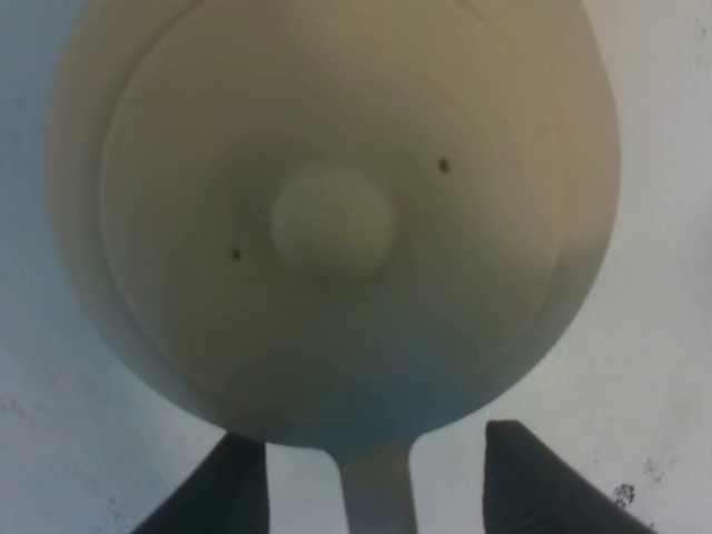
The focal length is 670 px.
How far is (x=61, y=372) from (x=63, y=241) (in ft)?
0.107

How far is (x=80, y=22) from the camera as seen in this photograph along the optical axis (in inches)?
5.32

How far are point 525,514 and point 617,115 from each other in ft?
0.297

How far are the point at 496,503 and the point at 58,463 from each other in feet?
0.365

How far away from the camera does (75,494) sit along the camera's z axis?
17.0 centimetres

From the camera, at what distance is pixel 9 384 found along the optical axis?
0.523 feet

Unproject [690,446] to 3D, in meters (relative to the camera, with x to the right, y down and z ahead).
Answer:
(0.084, 0.044, 0.173)

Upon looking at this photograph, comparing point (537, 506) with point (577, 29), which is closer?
point (537, 506)

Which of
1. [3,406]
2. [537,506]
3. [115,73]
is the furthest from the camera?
[3,406]

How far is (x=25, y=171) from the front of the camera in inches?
5.68

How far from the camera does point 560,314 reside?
159mm

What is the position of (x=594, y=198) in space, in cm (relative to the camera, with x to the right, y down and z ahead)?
(5.2, -1.6, 15.1)

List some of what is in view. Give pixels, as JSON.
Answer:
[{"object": "lid", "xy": [332, 215]}, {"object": "loop handle", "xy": [378, 502]}]

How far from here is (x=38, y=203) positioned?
146mm

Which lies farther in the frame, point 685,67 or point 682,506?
point 682,506

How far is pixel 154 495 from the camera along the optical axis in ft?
0.560

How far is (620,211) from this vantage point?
15.4 cm

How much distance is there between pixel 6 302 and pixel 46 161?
34mm
